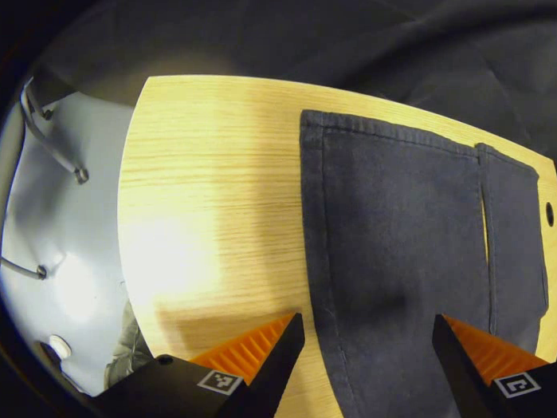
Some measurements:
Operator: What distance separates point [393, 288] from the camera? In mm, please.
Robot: around 175 millimeters
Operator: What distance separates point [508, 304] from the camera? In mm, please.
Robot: around 209 millimeters
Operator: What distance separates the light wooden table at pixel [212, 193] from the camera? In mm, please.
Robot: around 161 millimeters
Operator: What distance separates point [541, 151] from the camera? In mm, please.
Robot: around 396 millimeters
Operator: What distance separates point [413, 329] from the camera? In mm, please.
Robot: around 170 millimeters
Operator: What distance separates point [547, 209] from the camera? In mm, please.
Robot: around 292 millimeters
